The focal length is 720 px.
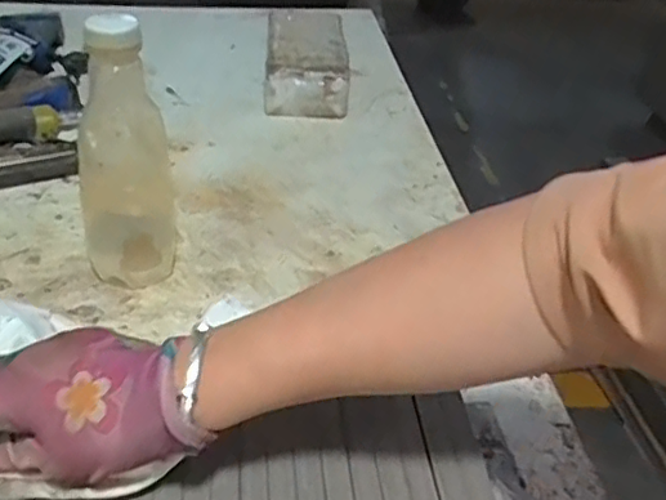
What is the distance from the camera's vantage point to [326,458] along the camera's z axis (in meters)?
0.405

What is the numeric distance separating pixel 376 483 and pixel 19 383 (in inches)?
7.67

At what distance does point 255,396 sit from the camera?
1.092ft

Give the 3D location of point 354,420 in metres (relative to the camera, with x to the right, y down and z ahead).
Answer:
(0.013, 0.100, 0.422)

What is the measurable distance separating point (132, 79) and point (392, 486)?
34.5cm

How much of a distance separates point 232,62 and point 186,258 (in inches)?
17.82

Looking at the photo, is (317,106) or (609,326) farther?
(317,106)

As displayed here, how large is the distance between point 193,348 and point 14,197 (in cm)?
46.8

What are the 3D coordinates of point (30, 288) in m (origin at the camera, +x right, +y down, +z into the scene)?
(-0.263, 0.033, 0.609)

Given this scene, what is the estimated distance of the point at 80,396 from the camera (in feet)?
1.100

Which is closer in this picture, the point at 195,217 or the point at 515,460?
the point at 515,460

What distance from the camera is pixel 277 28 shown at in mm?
1005

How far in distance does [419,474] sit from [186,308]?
28.0 centimetres

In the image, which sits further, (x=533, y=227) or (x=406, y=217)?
(x=406, y=217)

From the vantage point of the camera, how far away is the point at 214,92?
3.154 feet

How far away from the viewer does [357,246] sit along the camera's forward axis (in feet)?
2.306

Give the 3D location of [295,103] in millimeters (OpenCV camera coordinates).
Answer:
(-48, -186, 911)

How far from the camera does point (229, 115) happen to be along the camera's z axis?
880 mm

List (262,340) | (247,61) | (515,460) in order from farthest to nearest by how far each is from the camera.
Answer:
(247,61), (515,460), (262,340)

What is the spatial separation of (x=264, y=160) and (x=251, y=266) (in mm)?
198

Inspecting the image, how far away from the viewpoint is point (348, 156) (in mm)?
865

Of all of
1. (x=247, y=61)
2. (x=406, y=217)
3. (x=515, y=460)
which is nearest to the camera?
(x=515, y=460)

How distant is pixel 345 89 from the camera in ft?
2.955
